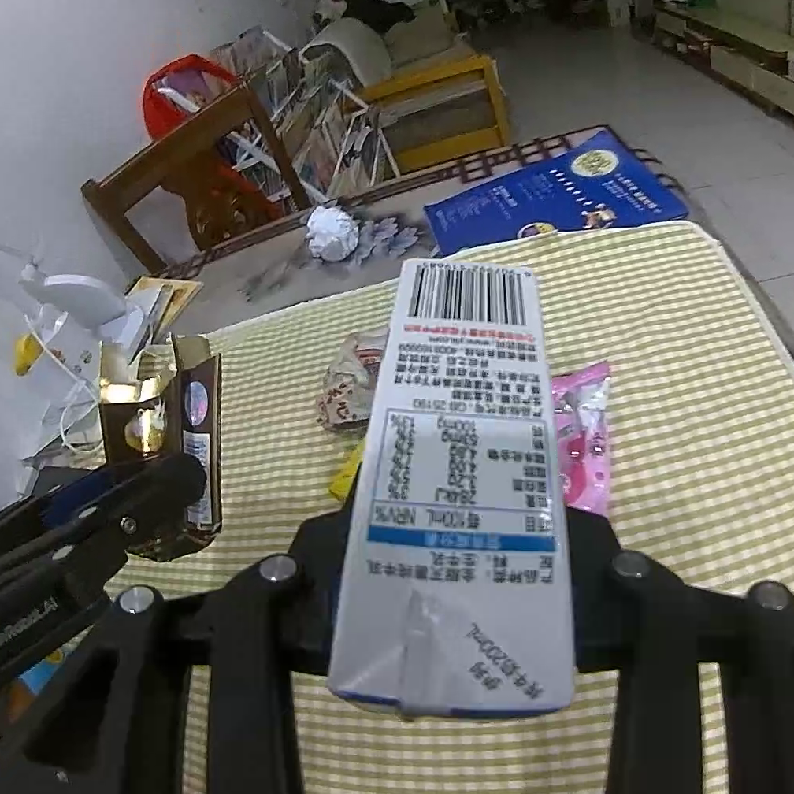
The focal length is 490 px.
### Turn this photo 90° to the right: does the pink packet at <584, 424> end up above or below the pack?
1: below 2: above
1

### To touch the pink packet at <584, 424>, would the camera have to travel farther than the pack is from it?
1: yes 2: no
1

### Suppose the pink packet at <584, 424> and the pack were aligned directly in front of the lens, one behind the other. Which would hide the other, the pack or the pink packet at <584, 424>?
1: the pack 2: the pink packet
1

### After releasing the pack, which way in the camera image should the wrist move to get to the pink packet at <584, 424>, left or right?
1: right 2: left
1

